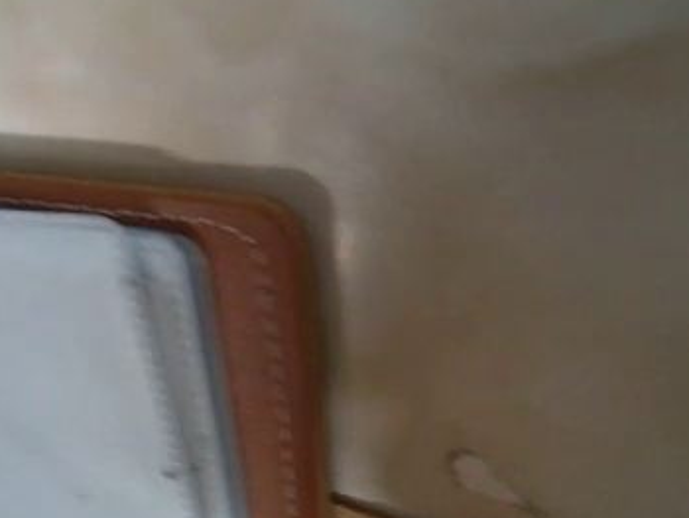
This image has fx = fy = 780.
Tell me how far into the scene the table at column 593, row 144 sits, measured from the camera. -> 6.7 centimeters
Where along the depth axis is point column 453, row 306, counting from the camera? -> 7.9 centimeters
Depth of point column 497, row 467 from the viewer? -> 8.5 centimeters
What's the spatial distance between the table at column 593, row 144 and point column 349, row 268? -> 2.7 centimeters
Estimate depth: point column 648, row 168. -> 6.6 centimeters
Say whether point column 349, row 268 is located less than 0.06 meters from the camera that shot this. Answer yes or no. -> no
